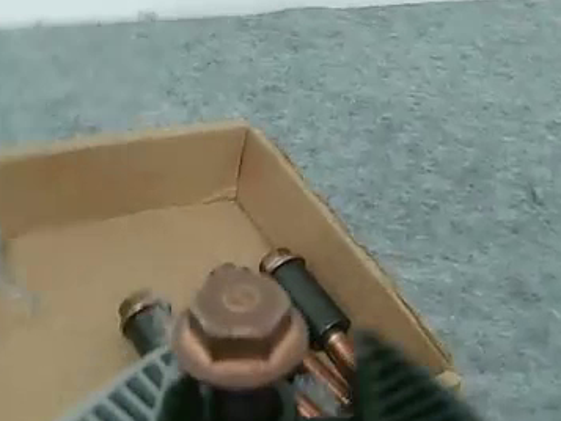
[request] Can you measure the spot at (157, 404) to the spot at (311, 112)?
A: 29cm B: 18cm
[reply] A
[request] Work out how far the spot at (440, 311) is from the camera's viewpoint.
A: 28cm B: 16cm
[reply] A
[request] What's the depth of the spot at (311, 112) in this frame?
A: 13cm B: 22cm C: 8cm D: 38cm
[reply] D
